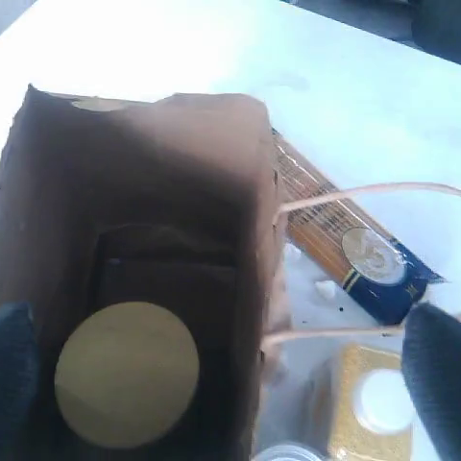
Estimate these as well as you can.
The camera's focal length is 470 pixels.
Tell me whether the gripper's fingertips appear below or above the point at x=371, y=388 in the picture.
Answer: In the picture, the gripper's fingertips are above the point at x=371, y=388.
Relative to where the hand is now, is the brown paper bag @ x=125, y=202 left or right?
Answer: Looks like left.
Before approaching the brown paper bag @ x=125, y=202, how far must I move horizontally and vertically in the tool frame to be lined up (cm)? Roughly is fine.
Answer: Move the gripper 8 centimetres to the left and 6 centimetres down.
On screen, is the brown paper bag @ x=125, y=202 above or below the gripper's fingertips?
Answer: In the shot, the brown paper bag @ x=125, y=202 is above the gripper's fingertips.
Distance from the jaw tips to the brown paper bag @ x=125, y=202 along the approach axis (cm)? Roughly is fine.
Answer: 28 centimetres from the fingertips.
